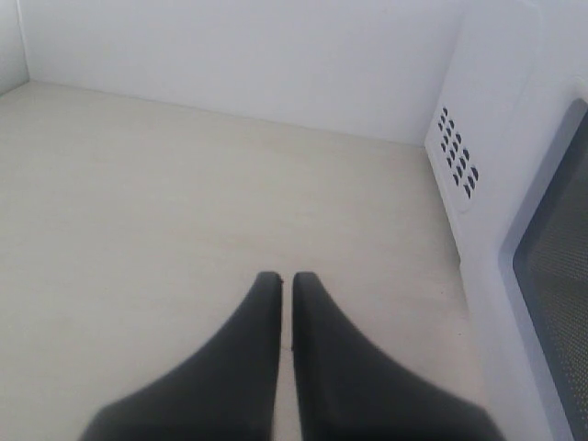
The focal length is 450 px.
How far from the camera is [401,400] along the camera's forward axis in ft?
0.186

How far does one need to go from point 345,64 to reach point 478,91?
0.707 ft

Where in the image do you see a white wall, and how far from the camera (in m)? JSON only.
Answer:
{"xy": [239, 55], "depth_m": 0.640}

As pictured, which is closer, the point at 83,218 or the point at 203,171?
the point at 83,218

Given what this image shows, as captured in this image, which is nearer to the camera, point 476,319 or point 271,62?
point 476,319

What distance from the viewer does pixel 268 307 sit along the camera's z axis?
0.094 m

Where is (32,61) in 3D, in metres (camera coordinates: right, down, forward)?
(-0.393, -0.211, 0.693)

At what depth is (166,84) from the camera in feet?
2.234

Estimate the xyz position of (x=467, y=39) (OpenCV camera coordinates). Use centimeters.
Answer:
(20.8, -19.0, 54.2)

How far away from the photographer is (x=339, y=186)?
0.555 m

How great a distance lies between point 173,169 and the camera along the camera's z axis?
0.542 m

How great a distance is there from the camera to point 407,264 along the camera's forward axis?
1.458 ft

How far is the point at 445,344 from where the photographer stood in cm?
36.3

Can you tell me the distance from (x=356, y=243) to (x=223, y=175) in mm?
186

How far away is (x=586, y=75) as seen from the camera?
26.5cm

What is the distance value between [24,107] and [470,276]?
610 millimetres

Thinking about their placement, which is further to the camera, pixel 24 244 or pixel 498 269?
pixel 24 244

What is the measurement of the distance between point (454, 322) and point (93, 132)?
488mm
